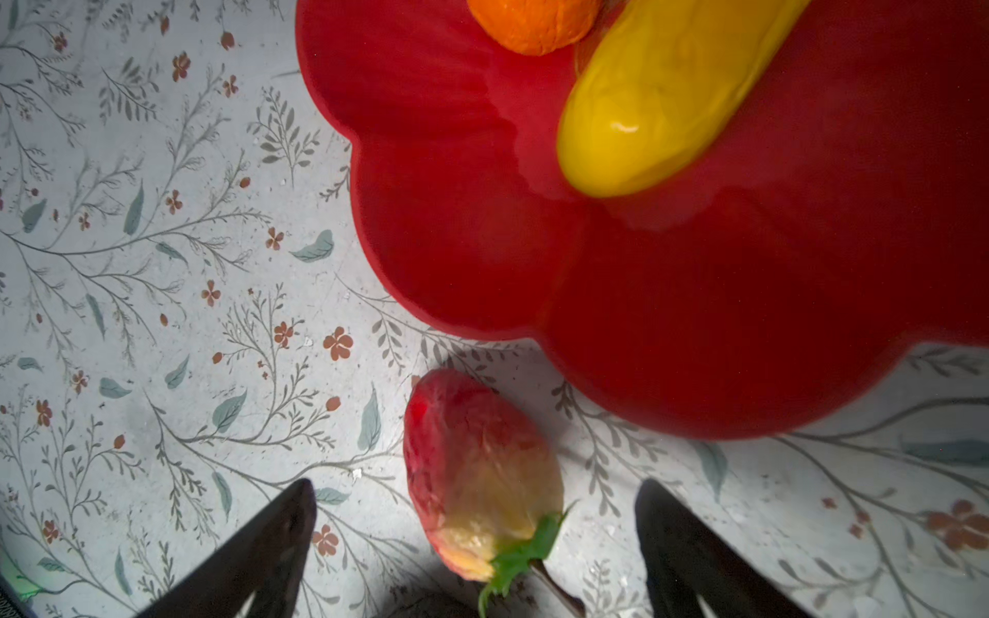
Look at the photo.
> If I pad the canvas so the yellow fruit located at column 681, row 58 ends up centred, which side needs no padding, left or right?
left
> If this scene were split into depth-ordered layers for compositing, would the layer for the large orange located at column 533, row 27 sit above the layer for the yellow fruit located at column 681, row 58?
no
> In a depth map coloured red for near and blue for far, would the large orange located at column 533, row 27 be bluer than the yellow fruit located at column 681, row 58?
yes
> If the robot shifts sideways to the camera's right, does it go toward or away from the yellow fruit located at column 681, row 58?
toward
